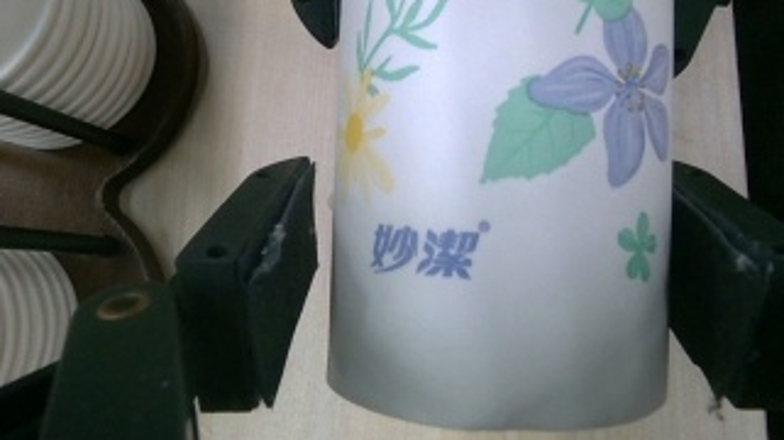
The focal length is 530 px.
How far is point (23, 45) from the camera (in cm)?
15.0
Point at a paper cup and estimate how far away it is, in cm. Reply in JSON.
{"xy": [504, 196], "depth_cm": 5.7}
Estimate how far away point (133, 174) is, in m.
0.204
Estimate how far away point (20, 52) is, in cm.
15.0
